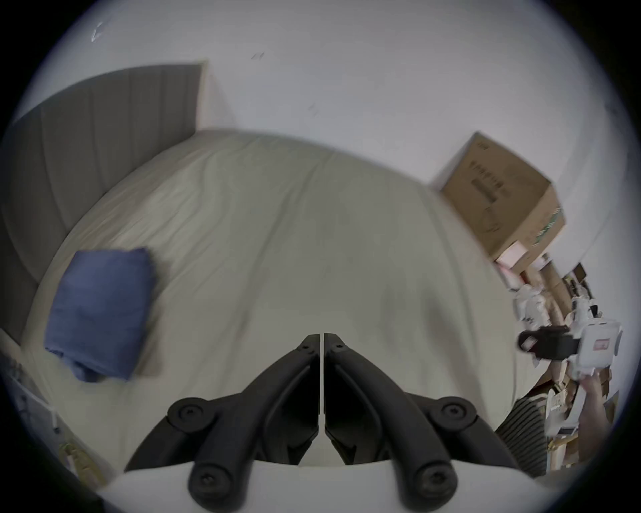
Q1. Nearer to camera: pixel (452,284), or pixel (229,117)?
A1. Pixel (452,284) is in front.

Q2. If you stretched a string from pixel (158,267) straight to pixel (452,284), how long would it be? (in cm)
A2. Roughly 61.3 centimetres.

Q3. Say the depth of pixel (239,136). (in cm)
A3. I'd estimate 58.7 centimetres.

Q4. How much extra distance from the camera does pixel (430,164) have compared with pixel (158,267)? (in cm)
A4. My estimate is 72.7 centimetres.

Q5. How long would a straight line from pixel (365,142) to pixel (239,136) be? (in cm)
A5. My estimate is 63.1 centimetres.

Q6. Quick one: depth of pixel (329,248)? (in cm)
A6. That's 34.4 centimetres.

